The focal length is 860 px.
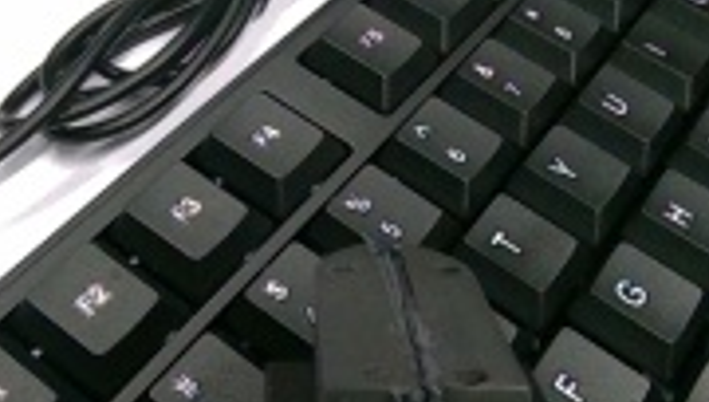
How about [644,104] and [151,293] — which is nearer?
[151,293]

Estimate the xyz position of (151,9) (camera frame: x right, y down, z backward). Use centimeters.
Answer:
(-4.1, -3.8, -17.4)

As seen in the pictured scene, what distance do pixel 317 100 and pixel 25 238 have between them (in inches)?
2.16

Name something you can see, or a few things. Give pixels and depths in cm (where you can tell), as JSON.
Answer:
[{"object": "keyboard", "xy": [695, 143], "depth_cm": 14.9}, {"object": "cable", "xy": [206, 5]}]

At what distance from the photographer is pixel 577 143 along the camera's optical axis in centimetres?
14.4

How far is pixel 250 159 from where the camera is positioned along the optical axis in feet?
0.429

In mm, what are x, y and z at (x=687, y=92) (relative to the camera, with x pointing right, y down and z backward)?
(59, -19, -157)

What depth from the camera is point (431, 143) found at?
13.9 cm

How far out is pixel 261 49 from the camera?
0.179 metres

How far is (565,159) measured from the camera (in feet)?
0.464

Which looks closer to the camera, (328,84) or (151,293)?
(151,293)

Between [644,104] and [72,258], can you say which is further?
[644,104]

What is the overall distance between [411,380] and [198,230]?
57mm

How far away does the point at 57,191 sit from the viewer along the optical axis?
15.0cm

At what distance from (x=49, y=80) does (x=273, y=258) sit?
0.064 m

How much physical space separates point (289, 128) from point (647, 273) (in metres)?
0.059

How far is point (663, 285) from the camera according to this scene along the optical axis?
0.130m

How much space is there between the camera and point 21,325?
114 millimetres
